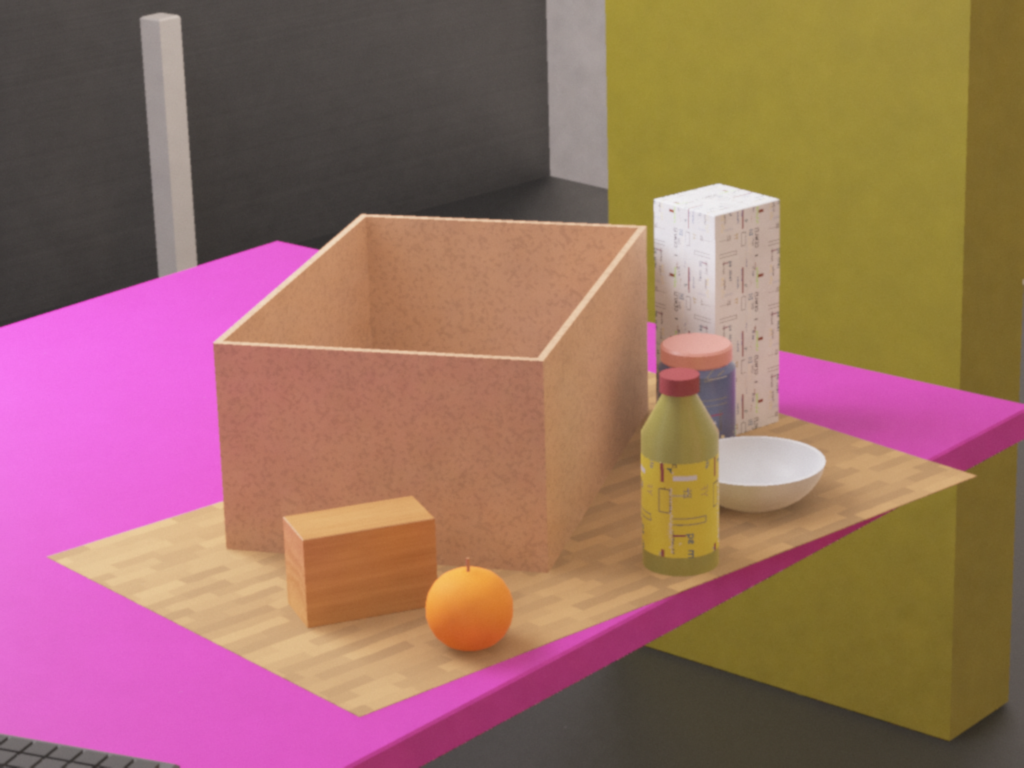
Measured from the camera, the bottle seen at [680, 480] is 2.0 m away.
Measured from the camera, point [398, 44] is 6.0 m away.
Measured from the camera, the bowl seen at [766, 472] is 2.2 m away.
